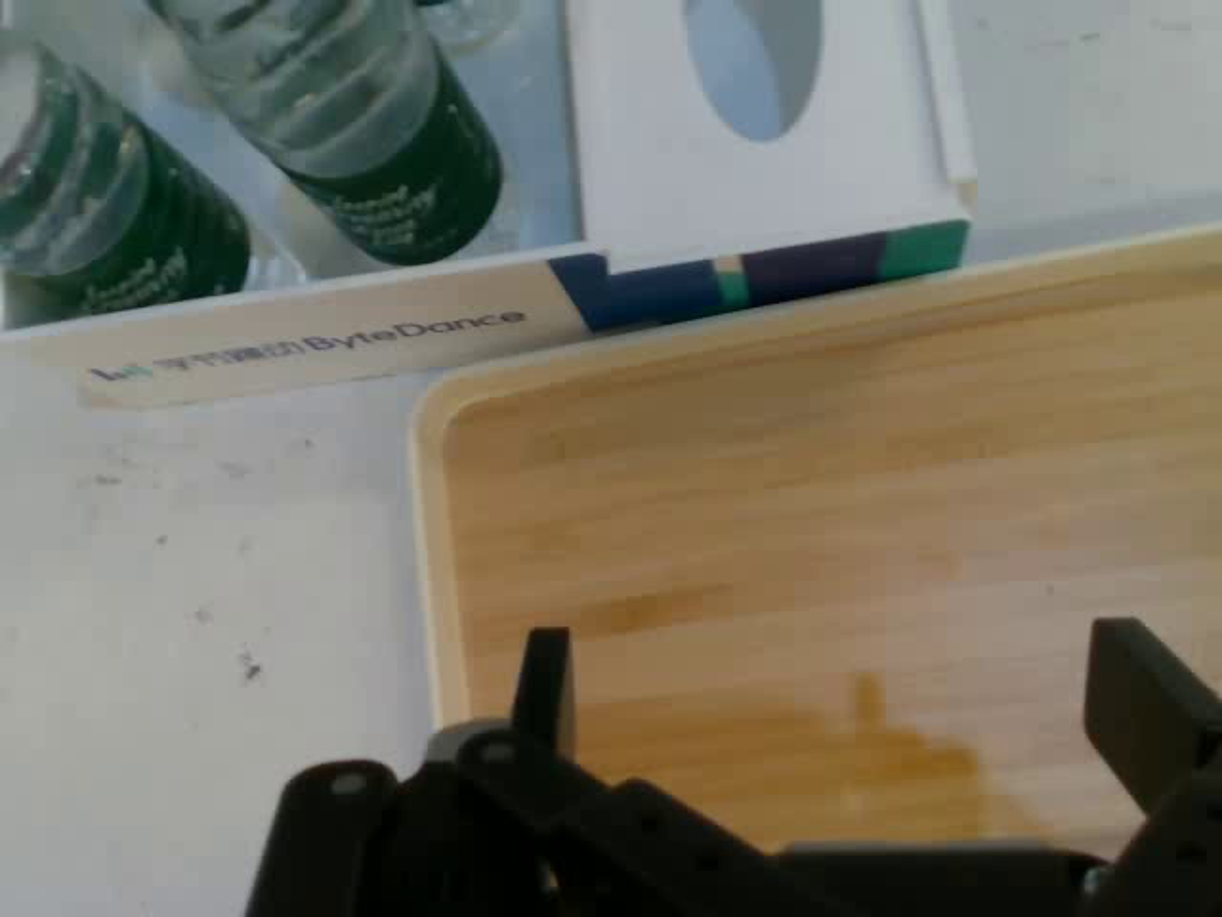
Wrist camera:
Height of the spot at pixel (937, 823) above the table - 0 cm
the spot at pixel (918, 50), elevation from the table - 8 cm
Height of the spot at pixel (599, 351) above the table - 2 cm
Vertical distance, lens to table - 39 cm
